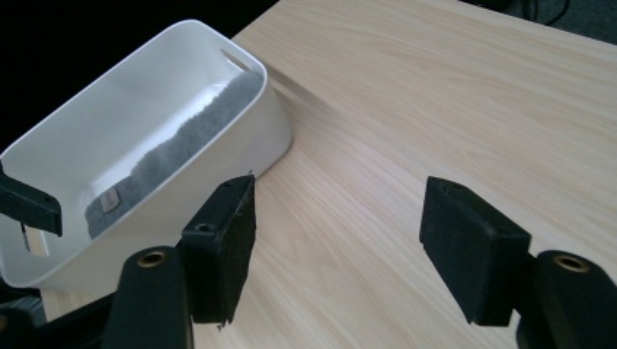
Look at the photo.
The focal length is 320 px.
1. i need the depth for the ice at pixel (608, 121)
ice not found
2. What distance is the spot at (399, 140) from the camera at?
12.7 inches
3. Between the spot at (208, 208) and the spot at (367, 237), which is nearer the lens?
the spot at (208, 208)
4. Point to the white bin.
(240, 153)
